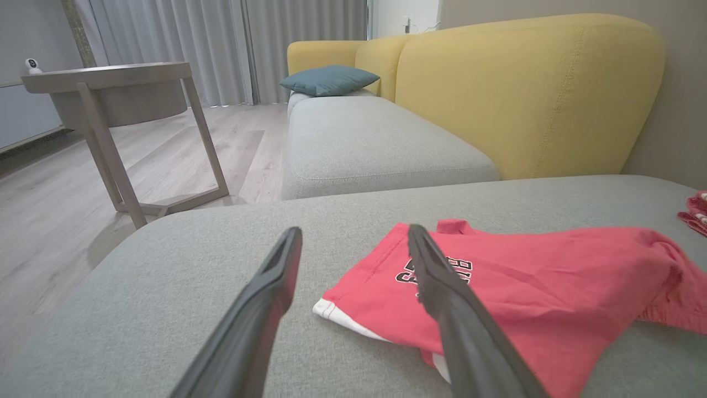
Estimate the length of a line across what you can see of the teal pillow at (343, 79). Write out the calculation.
True span ≈ 65.6 cm
Edge pixels: (279, 83), (379, 78)
Span in pixels = √((379 - 279)² + (83 - 78)²) = 100 px
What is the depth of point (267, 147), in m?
1.907
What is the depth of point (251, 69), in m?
3.252
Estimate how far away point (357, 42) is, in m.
2.607
